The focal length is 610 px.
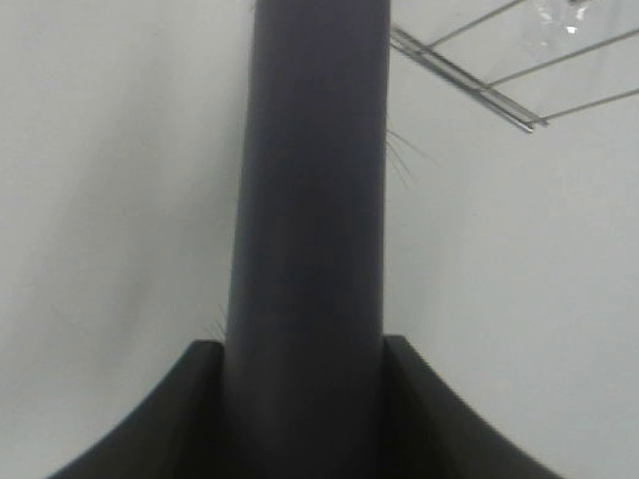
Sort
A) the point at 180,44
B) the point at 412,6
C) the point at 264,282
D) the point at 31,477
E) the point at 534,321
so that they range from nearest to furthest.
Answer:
1. the point at 264,282
2. the point at 31,477
3. the point at 180,44
4. the point at 412,6
5. the point at 534,321

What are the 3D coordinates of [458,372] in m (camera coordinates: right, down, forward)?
(0.068, 0.065, 0.304)

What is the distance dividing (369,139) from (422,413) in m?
0.046

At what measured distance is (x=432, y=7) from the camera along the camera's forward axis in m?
0.296

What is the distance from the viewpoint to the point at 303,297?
0.317ft

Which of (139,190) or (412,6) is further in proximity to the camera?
(412,6)

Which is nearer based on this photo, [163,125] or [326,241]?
[326,241]

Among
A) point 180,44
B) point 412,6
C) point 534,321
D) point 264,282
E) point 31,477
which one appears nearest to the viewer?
point 264,282

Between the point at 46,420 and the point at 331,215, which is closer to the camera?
the point at 331,215

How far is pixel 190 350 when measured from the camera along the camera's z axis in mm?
109

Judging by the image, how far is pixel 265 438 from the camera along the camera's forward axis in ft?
0.310

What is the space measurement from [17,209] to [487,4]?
24.2 centimetres

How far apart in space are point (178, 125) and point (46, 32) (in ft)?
0.185

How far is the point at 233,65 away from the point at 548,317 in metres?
0.211

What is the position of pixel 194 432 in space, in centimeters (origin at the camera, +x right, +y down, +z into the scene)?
(-1.8, 2.8, 8.9)

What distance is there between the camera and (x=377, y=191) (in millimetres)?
106

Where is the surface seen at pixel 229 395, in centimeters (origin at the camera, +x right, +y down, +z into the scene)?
(-1.5, 2.5, 9.9)

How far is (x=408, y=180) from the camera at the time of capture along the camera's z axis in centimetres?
29.1

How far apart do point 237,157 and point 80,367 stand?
101 mm

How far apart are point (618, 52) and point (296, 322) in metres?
0.335

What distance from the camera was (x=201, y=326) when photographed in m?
0.243

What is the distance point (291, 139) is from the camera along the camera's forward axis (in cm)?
10.1

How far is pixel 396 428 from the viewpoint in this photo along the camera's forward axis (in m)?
0.099
